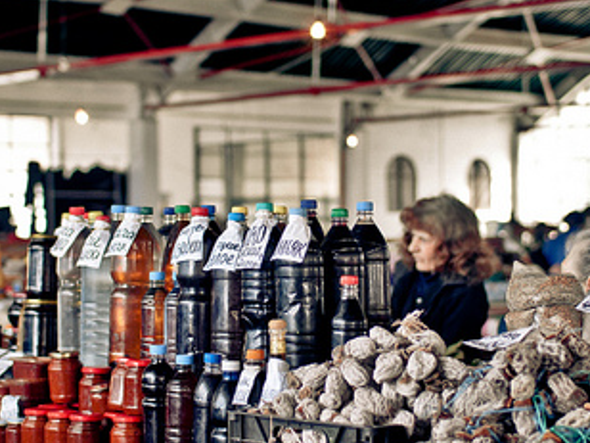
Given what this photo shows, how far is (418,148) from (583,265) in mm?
17559

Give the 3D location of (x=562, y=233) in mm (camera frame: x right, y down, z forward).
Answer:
(3030, 130, 11708)

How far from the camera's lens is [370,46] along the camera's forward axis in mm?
17027

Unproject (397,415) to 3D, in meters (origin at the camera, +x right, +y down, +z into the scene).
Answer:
(0.21, 0.39, 2.09)

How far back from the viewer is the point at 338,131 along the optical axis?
61.8 ft

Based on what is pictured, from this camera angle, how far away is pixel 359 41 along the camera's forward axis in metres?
16.1

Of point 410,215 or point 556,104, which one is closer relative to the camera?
point 410,215

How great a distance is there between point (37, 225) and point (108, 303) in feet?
27.4

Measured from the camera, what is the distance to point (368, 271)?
9.01 feet

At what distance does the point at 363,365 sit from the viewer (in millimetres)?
2222

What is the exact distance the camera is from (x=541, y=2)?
33.7ft

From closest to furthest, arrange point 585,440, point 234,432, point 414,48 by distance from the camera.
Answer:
point 585,440 → point 234,432 → point 414,48

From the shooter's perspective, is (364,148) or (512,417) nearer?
(512,417)

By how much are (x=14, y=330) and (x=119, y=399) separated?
135 centimetres

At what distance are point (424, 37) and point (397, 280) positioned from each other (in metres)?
12.0

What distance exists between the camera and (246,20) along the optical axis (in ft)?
46.4

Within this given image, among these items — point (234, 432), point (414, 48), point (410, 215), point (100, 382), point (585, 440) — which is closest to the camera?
point (585, 440)

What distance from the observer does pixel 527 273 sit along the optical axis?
10.2 feet

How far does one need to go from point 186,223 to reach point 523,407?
133cm

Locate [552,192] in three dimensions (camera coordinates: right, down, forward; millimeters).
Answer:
(5398, -602, 21658)

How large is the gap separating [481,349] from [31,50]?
12.7 meters

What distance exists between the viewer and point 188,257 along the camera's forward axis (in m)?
2.73

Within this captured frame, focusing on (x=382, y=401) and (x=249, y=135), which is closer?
(x=382, y=401)
